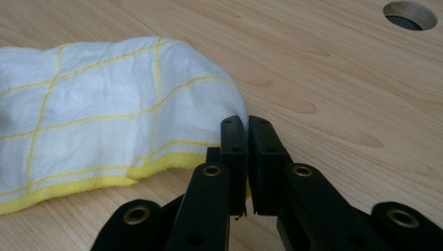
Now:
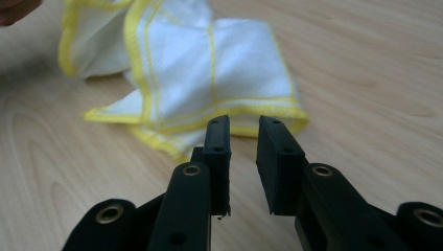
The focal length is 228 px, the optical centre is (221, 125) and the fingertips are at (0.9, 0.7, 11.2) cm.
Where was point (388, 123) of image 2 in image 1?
[277, 123]
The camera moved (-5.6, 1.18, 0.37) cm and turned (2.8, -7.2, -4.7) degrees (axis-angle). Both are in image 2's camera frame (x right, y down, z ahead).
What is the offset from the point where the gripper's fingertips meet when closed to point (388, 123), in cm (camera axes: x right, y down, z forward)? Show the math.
In image 1: (277, 123)
Lens distortion: small
Corrected for the turn = (277, 123) rotated by (-2.8, 7.2, 4.7) degrees = (308, 140)
Shift in x = 308 - 388 = -80 px
Pixels from centre = 308 - 221 = 87 px
Depth = (focal length × move right - pixels from centre × move ahead) / shift = (228 × (-5.6) - 87 × 0.37) / (-80) = (-1276.8 - 32.19) / (-80) = -1308.99 / (-80) = 16.4 cm
Right of the camera ≈ 12.2 cm
Down from the camera ≈ -0.1 cm
From the fingertips = (right, down, depth) - fingertips = (12.2, -0.1, 16.4) - (0.9, 0.7, 11.2) = (11.3, -0.8, 5.2) cm
Would closing now pinch that exact spot? no
